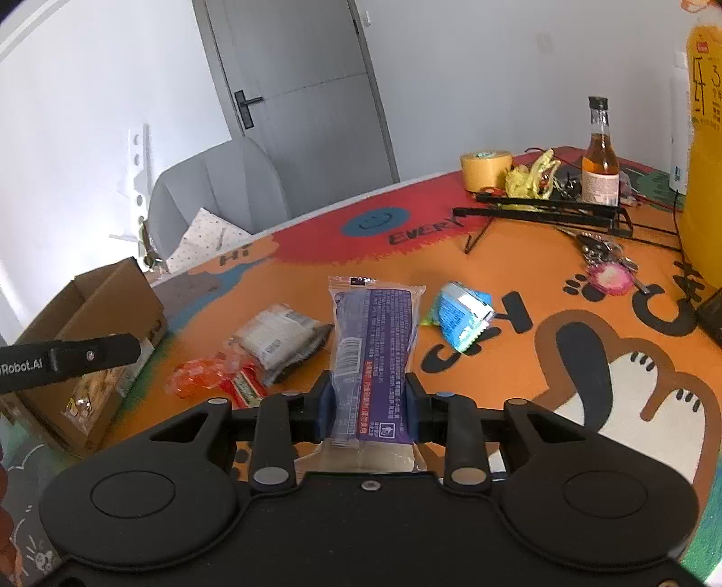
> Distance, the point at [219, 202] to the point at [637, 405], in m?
1.148
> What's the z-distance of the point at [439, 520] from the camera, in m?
0.046
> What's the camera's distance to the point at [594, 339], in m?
0.200
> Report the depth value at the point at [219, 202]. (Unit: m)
1.005
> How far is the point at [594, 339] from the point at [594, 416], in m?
0.065
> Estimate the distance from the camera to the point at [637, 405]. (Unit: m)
0.149
